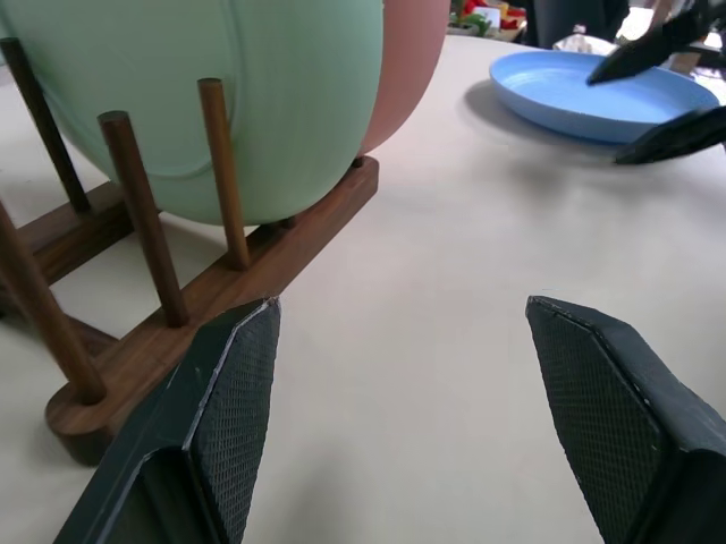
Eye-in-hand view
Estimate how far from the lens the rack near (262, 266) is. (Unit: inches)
I'd say 7.7 in.

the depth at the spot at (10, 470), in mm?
I'd say 141 mm.

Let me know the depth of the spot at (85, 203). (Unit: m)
0.223 m.

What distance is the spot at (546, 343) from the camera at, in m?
I'd say 0.095 m.

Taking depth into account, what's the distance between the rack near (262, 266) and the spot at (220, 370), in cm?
It comes to 13.0 cm.

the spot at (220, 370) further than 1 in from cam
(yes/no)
yes

